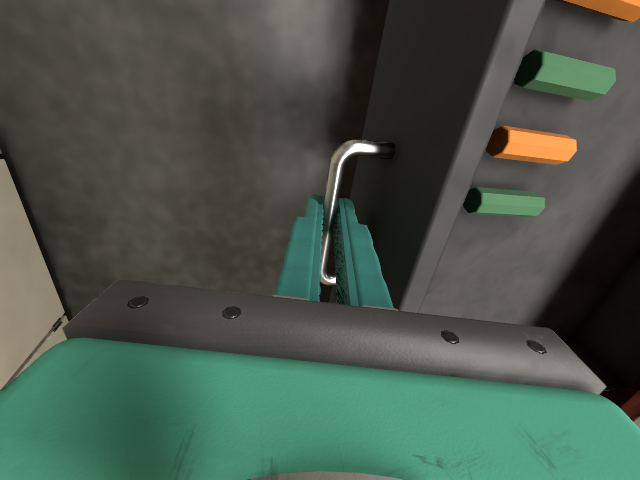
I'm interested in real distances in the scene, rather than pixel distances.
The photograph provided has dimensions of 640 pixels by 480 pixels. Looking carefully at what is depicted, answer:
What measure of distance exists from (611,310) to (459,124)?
446 millimetres

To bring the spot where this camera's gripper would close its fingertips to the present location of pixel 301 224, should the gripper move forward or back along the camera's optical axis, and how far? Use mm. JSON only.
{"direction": "back", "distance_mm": 57}

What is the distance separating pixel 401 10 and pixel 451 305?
289 mm

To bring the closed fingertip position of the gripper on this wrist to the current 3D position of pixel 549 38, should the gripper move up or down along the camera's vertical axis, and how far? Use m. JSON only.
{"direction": "up", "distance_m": 0.125}

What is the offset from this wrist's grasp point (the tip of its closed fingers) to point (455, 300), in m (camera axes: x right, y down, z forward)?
(0.153, 0.093, 0.115)

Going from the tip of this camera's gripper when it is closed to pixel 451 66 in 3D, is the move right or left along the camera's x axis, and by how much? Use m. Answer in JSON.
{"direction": "right", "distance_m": 0.052}

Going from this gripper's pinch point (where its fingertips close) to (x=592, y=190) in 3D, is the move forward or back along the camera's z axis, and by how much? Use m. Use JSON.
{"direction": "forward", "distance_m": 0.074}

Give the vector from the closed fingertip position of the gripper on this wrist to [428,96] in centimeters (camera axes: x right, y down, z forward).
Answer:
(4.8, -5.1, -6.9)

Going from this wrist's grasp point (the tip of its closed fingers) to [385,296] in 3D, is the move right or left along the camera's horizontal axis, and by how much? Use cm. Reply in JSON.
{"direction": "right", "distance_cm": 1.8}

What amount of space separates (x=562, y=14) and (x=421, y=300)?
227mm

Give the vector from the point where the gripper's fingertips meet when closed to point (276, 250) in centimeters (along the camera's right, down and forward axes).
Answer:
(-17.9, 6.3, 87.9)

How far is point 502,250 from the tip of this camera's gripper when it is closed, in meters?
0.21

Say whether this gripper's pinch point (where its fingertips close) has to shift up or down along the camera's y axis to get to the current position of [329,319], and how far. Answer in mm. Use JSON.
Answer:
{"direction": "down", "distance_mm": 43}

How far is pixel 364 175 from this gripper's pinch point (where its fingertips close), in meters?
0.04

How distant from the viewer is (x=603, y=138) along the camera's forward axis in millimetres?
252

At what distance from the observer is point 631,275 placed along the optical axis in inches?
13.89

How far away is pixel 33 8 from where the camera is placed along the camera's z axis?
2.091ft

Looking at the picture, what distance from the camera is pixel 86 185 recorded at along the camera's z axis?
838 mm

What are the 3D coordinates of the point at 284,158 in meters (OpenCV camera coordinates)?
(-0.119, -0.273, 0.919)

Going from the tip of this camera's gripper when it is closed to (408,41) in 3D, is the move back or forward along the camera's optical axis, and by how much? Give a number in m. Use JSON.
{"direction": "back", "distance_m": 0.050}
